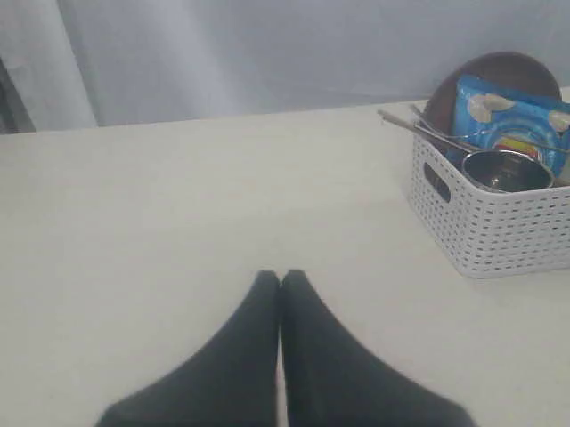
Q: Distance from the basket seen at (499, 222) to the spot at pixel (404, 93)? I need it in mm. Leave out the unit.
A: 408
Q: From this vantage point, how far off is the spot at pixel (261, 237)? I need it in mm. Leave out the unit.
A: 430
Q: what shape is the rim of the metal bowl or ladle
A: round
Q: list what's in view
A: A white basket holding a blue packet, a dark round pan or lid, a metal bowl or ladle and some thin handles, all on a pale table, with the dark gripper in front.
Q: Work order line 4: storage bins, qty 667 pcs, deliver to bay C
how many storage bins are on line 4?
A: Line 4 calls for 667 pcs.
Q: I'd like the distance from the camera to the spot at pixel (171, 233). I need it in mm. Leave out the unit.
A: 443
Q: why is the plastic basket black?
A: it's not black, it's white
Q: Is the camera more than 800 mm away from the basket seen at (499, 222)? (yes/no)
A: No
